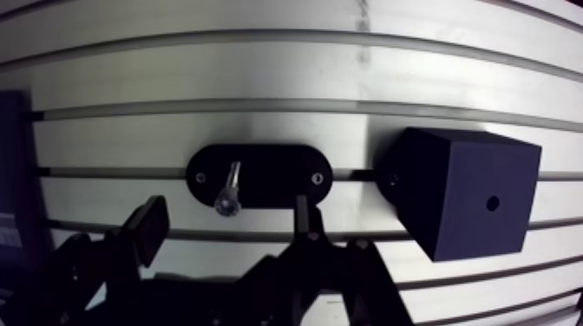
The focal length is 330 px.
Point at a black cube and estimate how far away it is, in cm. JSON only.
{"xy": [456, 176], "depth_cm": 17.0}
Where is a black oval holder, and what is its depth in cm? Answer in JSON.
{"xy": [286, 170], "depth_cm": 23.0}
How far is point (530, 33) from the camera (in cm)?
21.4
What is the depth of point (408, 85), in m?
0.226
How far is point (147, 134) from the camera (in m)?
0.233
